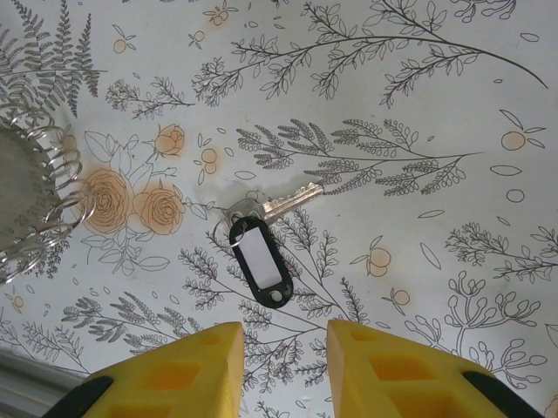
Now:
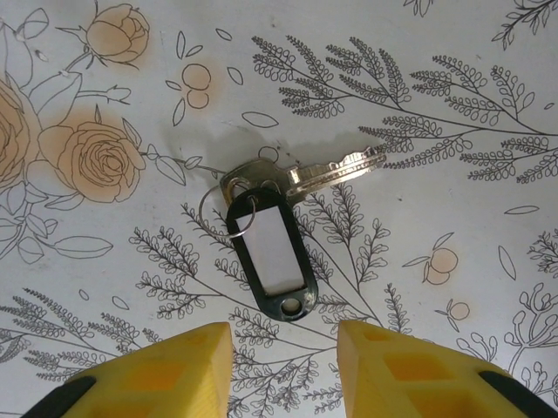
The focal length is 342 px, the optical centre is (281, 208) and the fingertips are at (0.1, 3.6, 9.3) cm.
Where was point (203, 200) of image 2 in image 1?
[216, 227]
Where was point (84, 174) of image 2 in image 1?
[154, 219]
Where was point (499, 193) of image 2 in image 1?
[410, 203]
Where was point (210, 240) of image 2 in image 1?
[223, 254]
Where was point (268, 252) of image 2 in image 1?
[257, 259]
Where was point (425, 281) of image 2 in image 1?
[369, 274]
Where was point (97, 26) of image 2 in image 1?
[159, 138]
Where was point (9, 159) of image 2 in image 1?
[119, 214]
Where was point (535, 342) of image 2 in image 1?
[473, 323]
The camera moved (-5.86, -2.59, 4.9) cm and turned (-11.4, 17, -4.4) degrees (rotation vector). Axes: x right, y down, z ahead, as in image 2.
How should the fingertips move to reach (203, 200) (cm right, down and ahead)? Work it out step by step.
In image 1: (216, 227)
Lens distortion: small
Without the rotation = (216, 227) rotated by (11.4, -17, 4.4) degrees = (101, 146)
Disparity in x = 101 - 203 = -102 px
Pixels from centre = 101 - 281 = -180 px
Depth = (focal length * move right - pixels from centre * move ahead) / disparity = (342 * (-5.86) - (-180) * 4.9) / (-102) = (-2004.12 - (-882)) / (-102) = -1122.12 / (-102) = 11.0 cm
Right of the camera = (x - centre x) * depth / focal length = (203 - 281) * 11.0 / 342 = -2.5 cm
Down from the camera = (y - centre y) * depth / focal length = (200 - 208) * 11.0 / 342 = -0.3 cm
From the fingertips = (right, down, depth) - fingertips = (-2.5, -0.3, 11.0) - (0.1, 3.6, 9.3) = (-2.6, -3.9, 1.7) cm
Would the fingertips close on that exact spot? no
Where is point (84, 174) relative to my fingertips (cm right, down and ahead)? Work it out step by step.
In image 1: (154, 219)
Lens distortion: small
Without the rotation = (154, 219) rotated by (11.4, -17, 4.4) degrees = (18, 129)
Disparity in x = 18 - 84 = -66 px
Pixels from centre = 18 - 281 = -263 px
Depth = (focal length * move right - pixels from centre * move ahead) / disparity = (342 * (-5.86) - (-263) * 4.9) / (-66) = (-2004.12 - (-1288.7)) / (-66) = -715.42 / (-66) = 10.8 cm
Right of the camera = (x - centre x) * depth / focal length = (84 - 281) * 10.8 / 342 = -6.2 cm
Down from the camera = (y - centre y) * depth / focal length = (174 - 208) * 10.8 / 342 = -1.1 cm
From the fingertips = (right, down, depth) - fingertips = (-6.2, -1.1, 10.8) - (0.1, 3.6, 9.3) = (-6.3, -4.7, 1.5) cm
Would the fingertips close on that exact spot? no
